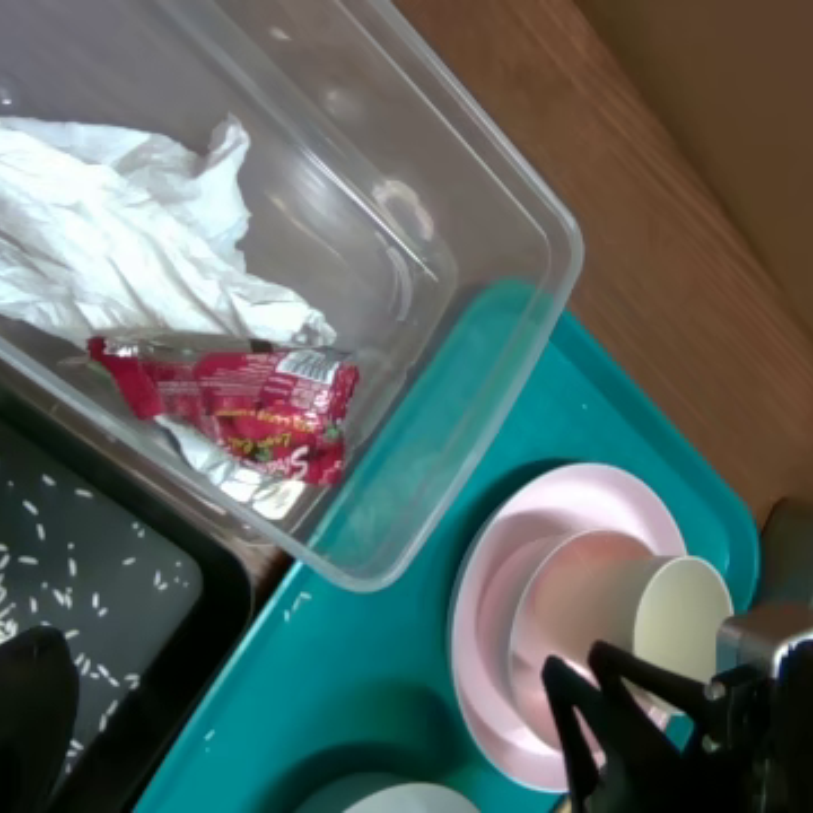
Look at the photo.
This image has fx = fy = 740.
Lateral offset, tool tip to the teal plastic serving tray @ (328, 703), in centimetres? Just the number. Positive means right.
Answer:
-4.9
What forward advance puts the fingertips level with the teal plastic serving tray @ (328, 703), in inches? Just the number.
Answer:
7.5
